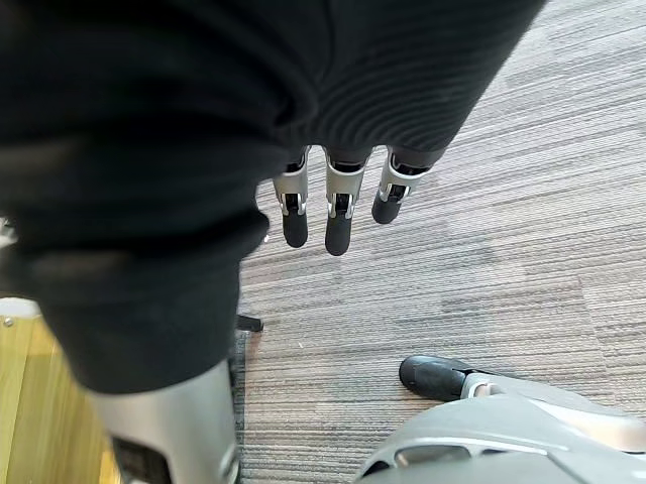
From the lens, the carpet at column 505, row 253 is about 51.3 centimetres away.
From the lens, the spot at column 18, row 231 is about 4.6 centimetres away.
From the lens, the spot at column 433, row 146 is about 8.6 centimetres away.
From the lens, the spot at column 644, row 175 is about 46.4 centimetres away.
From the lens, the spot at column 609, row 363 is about 42.7 centimetres away.
